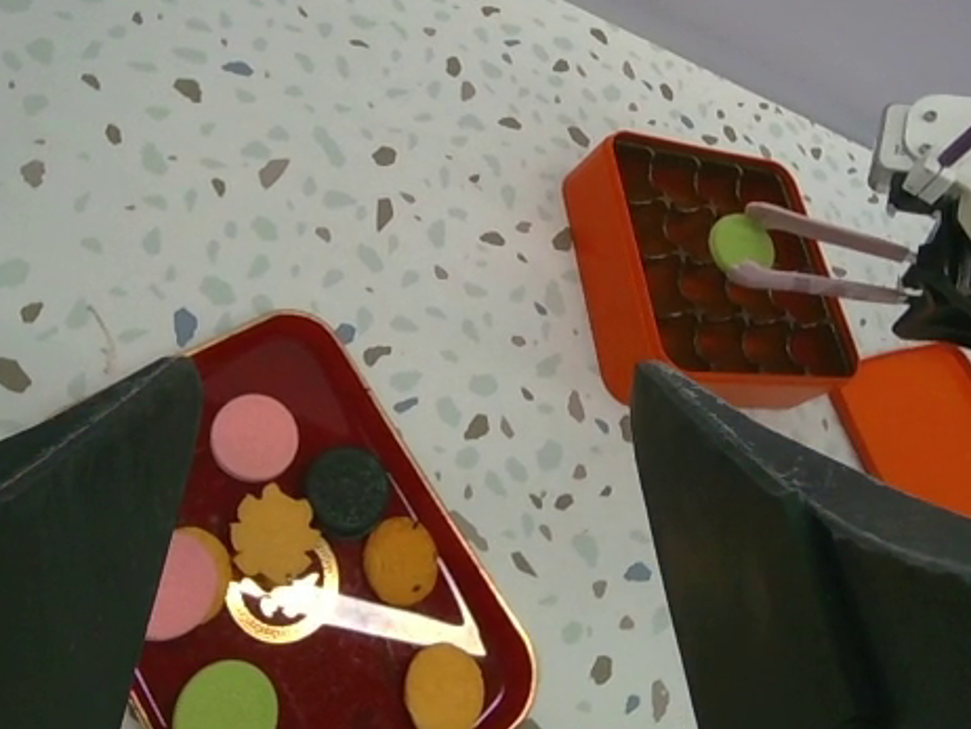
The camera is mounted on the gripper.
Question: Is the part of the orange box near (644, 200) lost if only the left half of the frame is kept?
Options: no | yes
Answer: yes

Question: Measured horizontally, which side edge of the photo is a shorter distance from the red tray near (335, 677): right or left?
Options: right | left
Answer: left

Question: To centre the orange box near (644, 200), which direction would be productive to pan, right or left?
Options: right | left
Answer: right

